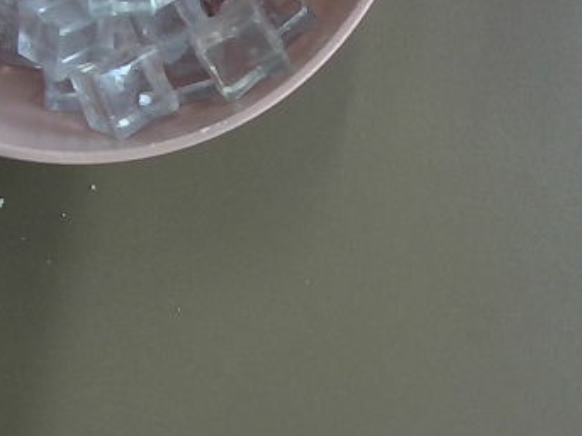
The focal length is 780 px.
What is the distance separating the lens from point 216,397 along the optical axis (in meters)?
0.339

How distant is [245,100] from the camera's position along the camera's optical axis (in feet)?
0.772

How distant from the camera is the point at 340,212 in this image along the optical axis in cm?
33.1

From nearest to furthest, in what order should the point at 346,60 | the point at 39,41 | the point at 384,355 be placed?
the point at 39,41
the point at 346,60
the point at 384,355

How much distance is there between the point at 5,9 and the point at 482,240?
0.685ft

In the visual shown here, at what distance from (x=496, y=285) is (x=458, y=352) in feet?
0.108

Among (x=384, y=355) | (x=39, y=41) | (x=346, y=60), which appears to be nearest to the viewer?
(x=39, y=41)

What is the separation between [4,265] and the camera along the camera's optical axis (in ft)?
1.066

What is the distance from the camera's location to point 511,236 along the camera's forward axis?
1.106 feet

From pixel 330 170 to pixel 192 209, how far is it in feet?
0.195

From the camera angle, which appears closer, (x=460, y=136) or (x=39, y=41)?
(x=39, y=41)

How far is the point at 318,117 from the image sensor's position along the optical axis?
12.73 inches

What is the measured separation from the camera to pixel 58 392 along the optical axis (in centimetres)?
33.4

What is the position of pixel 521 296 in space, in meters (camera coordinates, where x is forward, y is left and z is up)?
(0.342, -0.100, -0.034)

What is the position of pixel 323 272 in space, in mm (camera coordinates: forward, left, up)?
(334, -14, -23)

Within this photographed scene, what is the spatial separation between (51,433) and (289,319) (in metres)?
0.110

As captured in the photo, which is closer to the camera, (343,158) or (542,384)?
(343,158)

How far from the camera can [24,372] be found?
33.2cm

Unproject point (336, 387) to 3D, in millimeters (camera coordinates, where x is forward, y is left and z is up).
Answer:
(342, -20, -73)

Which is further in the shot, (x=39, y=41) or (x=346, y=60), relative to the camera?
(x=346, y=60)

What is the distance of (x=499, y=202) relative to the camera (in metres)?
0.335

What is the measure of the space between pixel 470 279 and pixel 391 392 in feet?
0.197

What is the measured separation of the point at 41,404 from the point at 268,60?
18.4cm
